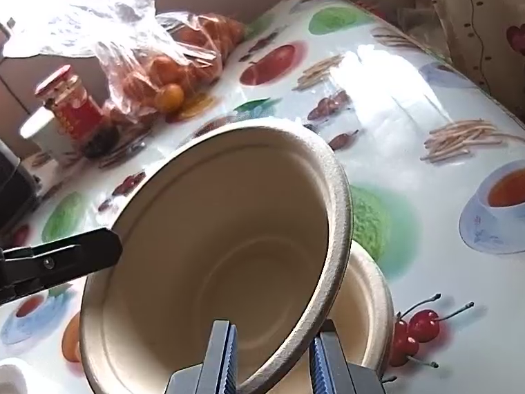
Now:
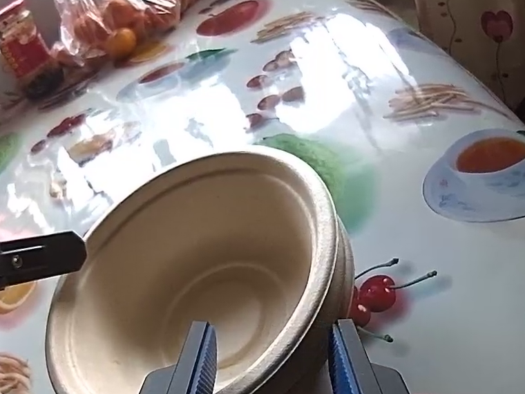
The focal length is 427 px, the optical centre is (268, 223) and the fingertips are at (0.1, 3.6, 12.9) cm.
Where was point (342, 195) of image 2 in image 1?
[389, 240]
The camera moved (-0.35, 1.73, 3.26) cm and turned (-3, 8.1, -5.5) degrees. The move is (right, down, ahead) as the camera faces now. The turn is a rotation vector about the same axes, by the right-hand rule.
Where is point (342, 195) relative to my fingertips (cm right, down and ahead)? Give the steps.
In image 1: (389, 240)
Lens distortion: small
Corrected for the turn = (389, 240) rotated by (3, -8.1, 5.5) degrees = (325, 226)
Shift in y = 226 - 195 = 31 px
Pixels from centre = 226 - 223 = 3 px
Depth = (focal length * move down - pixels from centre * move ahead) / shift = (427 * 1.73 - 3 * 3.26) / 31 = (738.71 - 9.78) / 31 = 728.93 / 31 = 23.5 cm
Right of the camera = (x - centre x) * depth / focal length = (342 - 268) * 23.5 / 427 = 4.1 cm
Down from the camera = (y - centre y) * depth / focal length = (195 - 223) * 23.5 / 427 = -1.5 cm
From the fingertips = (right, down, depth) - fingertips = (4.1, -1.5, 23.5) - (0.1, 3.6, 12.9) = (4.0, -5.1, 10.6) cm
Between the fingers? no
